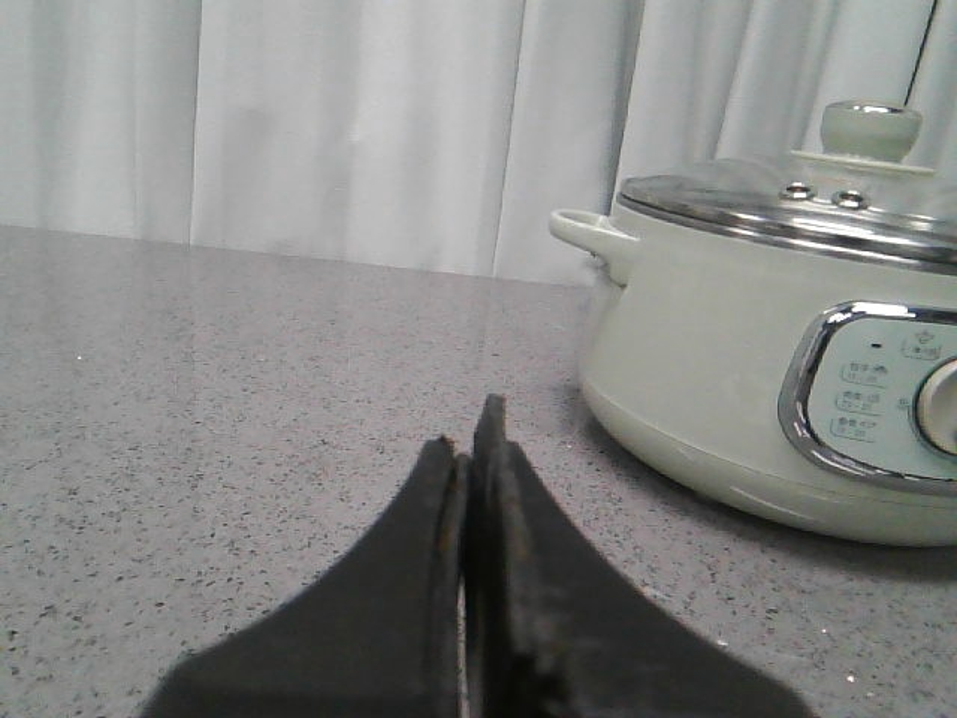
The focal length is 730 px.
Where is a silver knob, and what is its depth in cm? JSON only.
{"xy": [935, 397], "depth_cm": 28.1}
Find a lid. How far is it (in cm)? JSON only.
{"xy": [853, 202], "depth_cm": 31.2}
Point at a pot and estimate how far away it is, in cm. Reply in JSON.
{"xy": [769, 358], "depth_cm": 30.7}
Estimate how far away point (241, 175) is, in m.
0.746
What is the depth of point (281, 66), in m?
0.716
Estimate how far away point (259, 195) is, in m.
0.755
